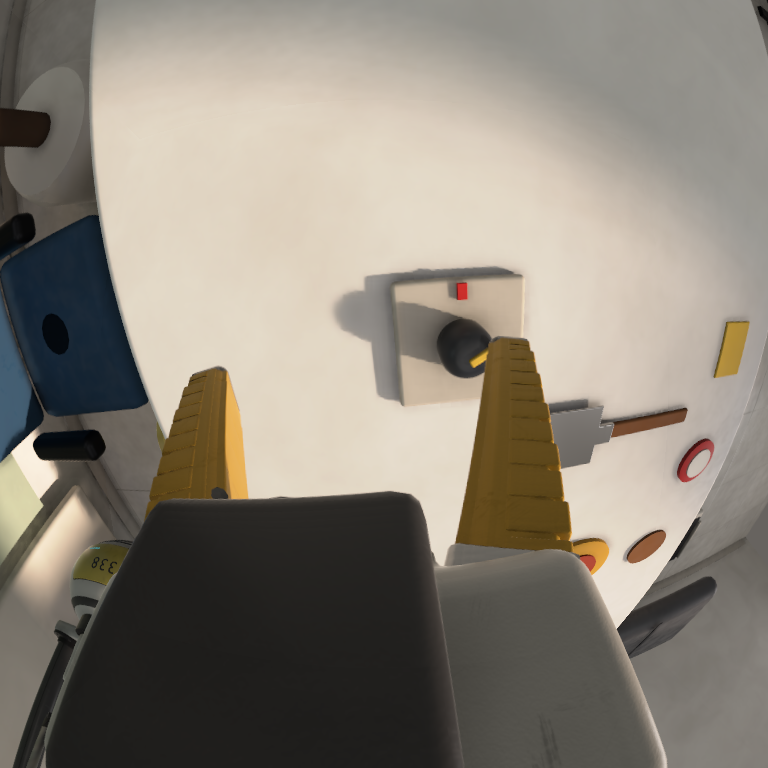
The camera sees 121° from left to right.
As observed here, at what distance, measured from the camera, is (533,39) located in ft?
0.698

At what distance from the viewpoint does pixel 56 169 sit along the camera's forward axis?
0.519m

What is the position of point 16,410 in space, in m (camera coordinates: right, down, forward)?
(-0.877, 0.063, 0.543)

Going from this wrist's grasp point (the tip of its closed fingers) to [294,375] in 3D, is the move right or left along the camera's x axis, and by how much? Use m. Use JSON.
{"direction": "left", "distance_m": 0.080}

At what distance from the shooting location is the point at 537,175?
0.280 meters

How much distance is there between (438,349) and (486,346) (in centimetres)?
4.6

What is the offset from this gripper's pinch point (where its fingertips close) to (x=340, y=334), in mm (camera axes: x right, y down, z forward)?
(-30, -45, 178)

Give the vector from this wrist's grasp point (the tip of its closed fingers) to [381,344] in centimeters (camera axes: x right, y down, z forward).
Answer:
(1.0, -3.5, 18.4)

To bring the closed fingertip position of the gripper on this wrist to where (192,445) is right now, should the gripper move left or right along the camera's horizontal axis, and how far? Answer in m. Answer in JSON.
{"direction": "left", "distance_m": 0.047}

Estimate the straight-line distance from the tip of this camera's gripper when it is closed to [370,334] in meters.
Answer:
0.185

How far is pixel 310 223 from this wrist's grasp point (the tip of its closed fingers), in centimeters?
19.8

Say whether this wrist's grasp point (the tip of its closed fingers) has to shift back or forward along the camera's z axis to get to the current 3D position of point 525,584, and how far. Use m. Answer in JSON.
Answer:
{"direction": "back", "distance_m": 0.126}

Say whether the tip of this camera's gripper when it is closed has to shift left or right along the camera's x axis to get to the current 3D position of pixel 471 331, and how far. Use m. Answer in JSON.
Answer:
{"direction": "right", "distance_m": 0.089}

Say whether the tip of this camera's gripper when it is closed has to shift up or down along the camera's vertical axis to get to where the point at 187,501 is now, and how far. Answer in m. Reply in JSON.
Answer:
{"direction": "down", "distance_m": 0.016}

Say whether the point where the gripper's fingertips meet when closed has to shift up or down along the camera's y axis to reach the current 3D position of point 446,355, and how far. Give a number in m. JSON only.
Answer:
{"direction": "up", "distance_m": 0.022}

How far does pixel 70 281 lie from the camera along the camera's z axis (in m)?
0.521

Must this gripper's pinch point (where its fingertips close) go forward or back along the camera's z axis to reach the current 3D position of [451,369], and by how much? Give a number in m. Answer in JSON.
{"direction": "forward", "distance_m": 0.152}

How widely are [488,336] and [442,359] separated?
4.7 cm

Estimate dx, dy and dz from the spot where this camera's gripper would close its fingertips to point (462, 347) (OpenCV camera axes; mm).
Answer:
(80, -28, 139)

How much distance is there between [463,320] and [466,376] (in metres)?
0.052
